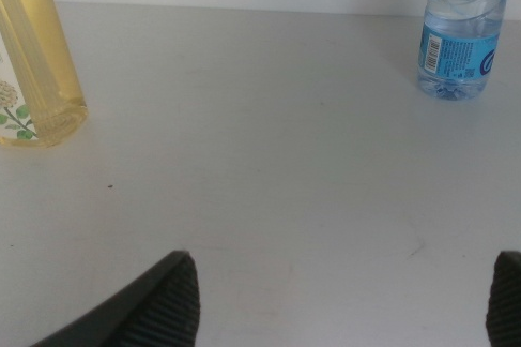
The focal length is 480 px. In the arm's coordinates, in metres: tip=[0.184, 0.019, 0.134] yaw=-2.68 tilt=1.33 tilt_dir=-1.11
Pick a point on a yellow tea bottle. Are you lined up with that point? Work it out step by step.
Yellow tea bottle: pixel (32, 104)
Spot straight below the gripper: below the image
Offset right in the image ≈ -0.220 m
Offset up in the image ≈ 0.236 m
Image right, in the arm's axes = (cos(yaw), sin(yaw)) = (cos(-2.68), sin(-2.68)) = (-0.895, -0.445)
Image up, in the arm's axes = (-sin(yaw), cos(yaw)) = (0.445, -0.895)
Move = offset right · image right + offset up · image up = -0.220 · (-0.895, -0.445) + 0.236 · (0.445, -0.895) = (0.302, -0.113) m
Goal = tip + move = (0.184, 0.019) + (0.302, -0.113) = (0.486, -0.094) m
Length of the move = √(0.302² + (-0.113)²) = 0.322 m
Lined up (within 0.02 m)? 0.322 ≥ 0.02, so no
